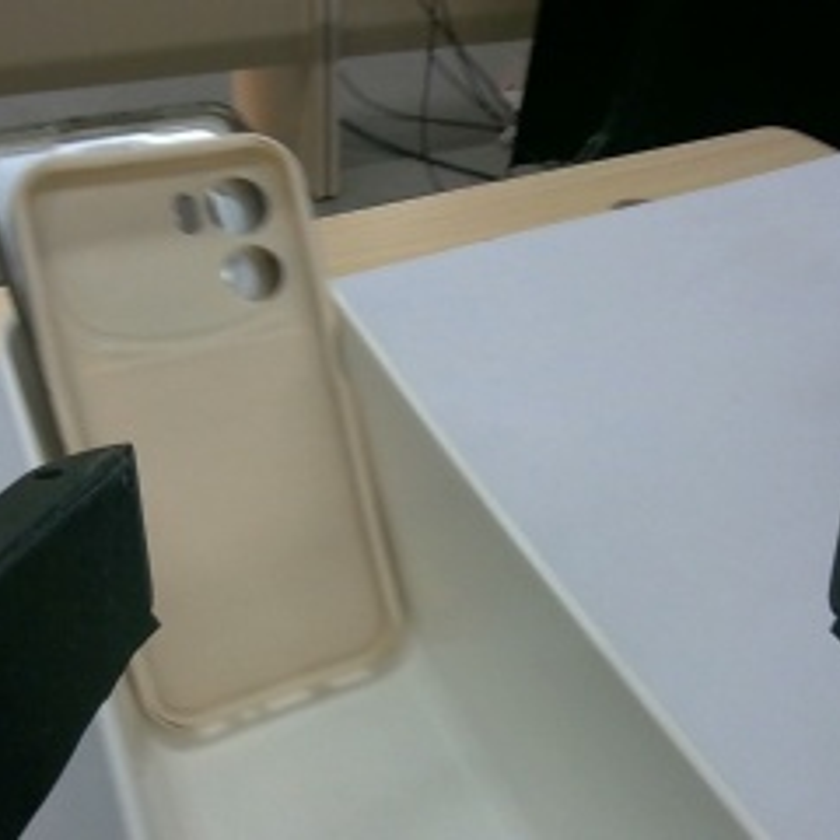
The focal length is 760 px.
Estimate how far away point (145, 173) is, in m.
0.223
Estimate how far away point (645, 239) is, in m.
0.479
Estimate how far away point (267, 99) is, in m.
1.925
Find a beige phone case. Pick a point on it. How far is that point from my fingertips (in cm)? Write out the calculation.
Where the fingertips would meet: at (494, 470), depth: about 11.4 cm
Beige phone case: at (201, 467), depth: about 23.9 cm
Ahead = object depth - fingertip depth = 23.9 - 11.4 = 12.5 cm
Right of the fingertips: about -8.2 cm
Down from the fingertips: about 0.7 cm
Straight-line distance = sqrt(ahead^2 + right^2 + down^2) = sqrt(12.5^2 + (-8.2)^2 + 0.7^2) = 15.0 cm
